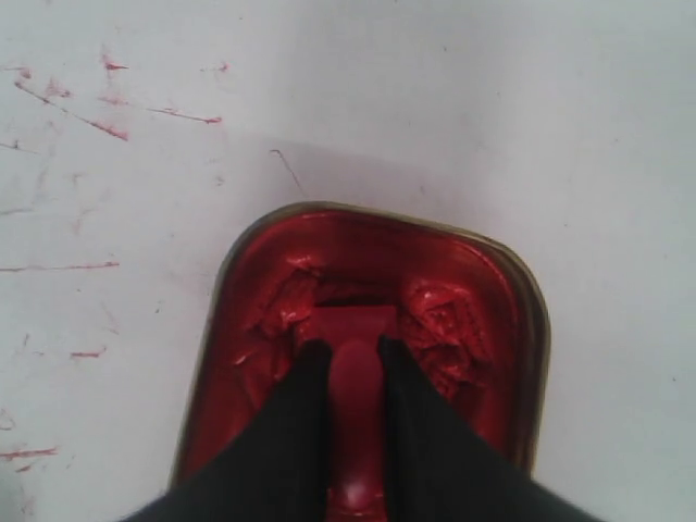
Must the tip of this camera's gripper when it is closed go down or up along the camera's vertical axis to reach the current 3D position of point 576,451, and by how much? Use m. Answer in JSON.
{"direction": "down", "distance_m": 0.043}

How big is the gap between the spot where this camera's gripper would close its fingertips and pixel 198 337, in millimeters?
74

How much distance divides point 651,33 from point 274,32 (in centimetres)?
15.4

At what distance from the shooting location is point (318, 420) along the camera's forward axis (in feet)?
0.28

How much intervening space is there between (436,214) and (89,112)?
4.90 inches

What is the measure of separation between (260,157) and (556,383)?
0.432ft

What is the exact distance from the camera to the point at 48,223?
17.4cm

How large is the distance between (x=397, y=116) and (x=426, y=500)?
0.511ft

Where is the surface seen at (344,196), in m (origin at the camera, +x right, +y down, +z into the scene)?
(-0.001, -0.014, 0.190)

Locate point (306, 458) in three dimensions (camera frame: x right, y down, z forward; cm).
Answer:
(-0.6, 3.0, 7.4)

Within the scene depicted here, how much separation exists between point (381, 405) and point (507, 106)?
0.14 meters

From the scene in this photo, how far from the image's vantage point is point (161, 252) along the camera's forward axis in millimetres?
177

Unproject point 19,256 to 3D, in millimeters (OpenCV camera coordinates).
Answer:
(-103, 6, 171)

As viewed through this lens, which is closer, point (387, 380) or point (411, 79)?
point (387, 380)

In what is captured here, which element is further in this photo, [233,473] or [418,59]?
[418,59]

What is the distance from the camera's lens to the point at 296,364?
102mm

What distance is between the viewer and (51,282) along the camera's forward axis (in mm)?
171

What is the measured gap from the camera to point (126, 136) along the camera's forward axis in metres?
0.18

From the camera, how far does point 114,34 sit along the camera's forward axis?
0.617 ft

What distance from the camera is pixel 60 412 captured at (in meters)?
0.17

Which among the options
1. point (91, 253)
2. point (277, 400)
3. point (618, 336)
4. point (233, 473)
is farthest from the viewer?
point (618, 336)

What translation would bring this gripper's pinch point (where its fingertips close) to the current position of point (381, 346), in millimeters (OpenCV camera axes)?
(5, -9, -10)

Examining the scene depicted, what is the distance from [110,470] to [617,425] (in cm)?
17.0

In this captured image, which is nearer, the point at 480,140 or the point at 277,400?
the point at 277,400

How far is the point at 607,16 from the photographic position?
0.722ft

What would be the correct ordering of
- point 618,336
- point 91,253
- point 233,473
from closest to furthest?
point 233,473 < point 91,253 < point 618,336

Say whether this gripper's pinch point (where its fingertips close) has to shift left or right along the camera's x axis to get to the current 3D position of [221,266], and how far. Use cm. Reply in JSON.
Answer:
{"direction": "left", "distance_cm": 4.3}
